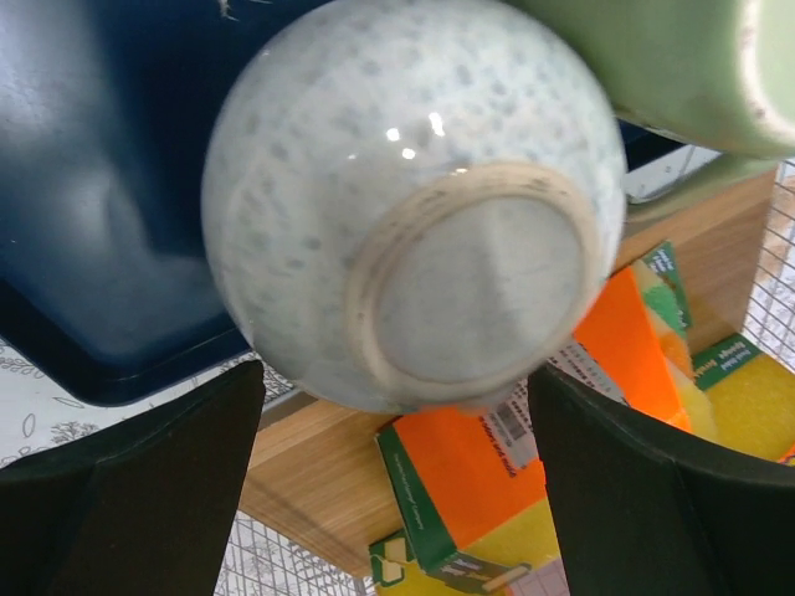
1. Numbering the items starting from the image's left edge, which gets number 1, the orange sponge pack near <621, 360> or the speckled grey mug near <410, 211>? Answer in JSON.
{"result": "the speckled grey mug"}
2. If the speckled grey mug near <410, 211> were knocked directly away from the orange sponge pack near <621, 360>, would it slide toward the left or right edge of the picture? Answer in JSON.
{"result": "left"}
